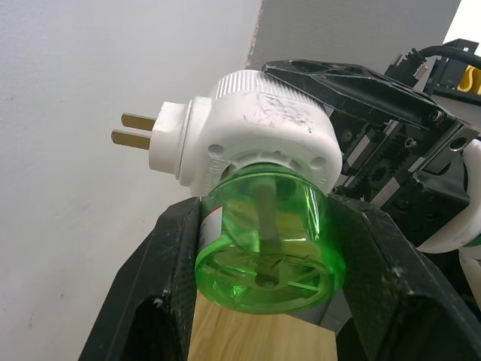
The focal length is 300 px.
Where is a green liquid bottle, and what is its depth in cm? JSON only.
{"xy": [269, 259], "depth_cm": 7.2}
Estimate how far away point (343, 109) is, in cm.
10.7
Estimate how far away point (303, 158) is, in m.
0.10
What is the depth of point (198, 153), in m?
0.10
